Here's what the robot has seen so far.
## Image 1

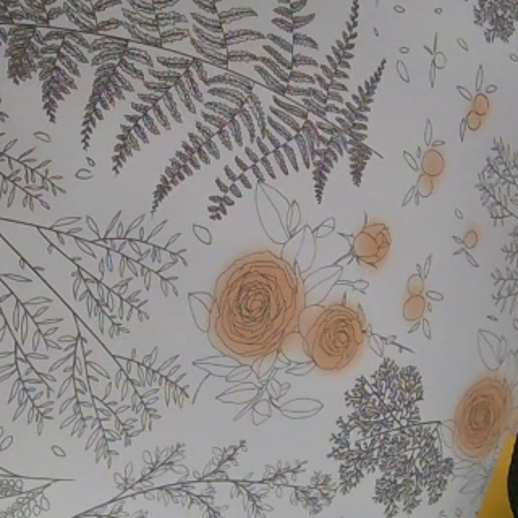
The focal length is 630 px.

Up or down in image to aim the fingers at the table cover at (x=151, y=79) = up
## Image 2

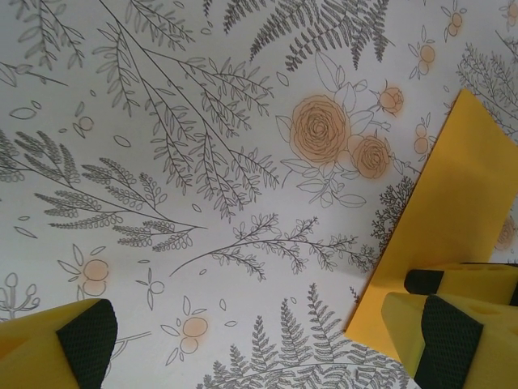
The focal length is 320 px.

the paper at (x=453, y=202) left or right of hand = right
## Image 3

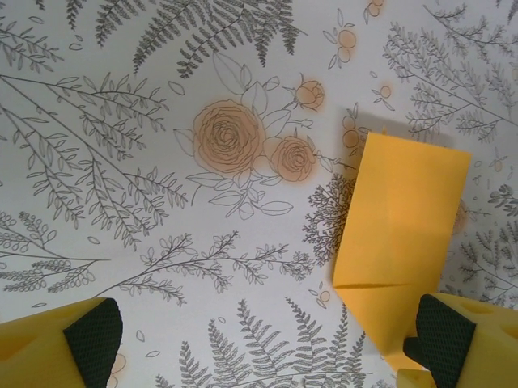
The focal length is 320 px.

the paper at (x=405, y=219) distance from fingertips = 15 cm
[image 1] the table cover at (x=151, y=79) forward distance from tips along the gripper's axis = 13 cm
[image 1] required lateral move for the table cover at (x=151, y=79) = left
